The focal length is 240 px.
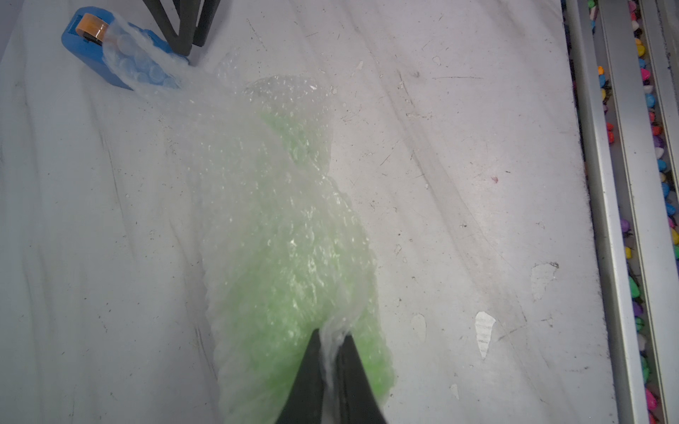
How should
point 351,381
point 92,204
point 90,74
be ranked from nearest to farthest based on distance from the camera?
point 351,381 → point 92,204 → point 90,74

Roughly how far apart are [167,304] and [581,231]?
357 mm

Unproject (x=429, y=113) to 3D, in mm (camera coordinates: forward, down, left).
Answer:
(221, -84, -87)

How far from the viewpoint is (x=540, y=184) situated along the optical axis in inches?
7.63

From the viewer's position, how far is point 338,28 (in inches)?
10.16

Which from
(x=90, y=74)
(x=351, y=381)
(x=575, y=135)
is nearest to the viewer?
(x=351, y=381)

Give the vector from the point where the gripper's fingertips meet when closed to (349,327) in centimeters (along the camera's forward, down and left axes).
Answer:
(2.8, 0.7, -0.7)

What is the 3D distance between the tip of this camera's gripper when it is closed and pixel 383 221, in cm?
12.6

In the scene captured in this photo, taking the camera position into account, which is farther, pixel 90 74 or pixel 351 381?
pixel 90 74

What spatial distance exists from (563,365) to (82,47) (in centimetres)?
50.8

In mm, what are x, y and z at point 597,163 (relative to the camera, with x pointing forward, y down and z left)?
(192, -35, -212)

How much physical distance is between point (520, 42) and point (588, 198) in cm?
14.5

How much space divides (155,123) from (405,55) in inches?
11.12

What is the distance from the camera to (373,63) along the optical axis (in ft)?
0.793

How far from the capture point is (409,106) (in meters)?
0.226

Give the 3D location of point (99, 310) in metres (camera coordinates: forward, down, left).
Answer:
(0.234, 0.094, 0.233)

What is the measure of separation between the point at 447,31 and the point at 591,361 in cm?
28.3

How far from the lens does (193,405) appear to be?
202 mm

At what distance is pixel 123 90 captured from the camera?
0.290 meters

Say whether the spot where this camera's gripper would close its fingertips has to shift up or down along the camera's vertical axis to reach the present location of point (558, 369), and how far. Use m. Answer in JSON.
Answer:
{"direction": "down", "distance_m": 0.056}

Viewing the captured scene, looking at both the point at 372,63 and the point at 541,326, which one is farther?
the point at 372,63

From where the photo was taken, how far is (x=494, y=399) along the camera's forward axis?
0.556 feet

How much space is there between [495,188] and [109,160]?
39.9 cm

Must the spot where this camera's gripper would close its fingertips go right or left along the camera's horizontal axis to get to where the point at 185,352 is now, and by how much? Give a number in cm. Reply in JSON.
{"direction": "left", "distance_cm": 13.4}

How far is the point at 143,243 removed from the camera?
0.792 feet

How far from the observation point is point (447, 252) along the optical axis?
0.194 meters

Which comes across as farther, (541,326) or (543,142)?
(543,142)
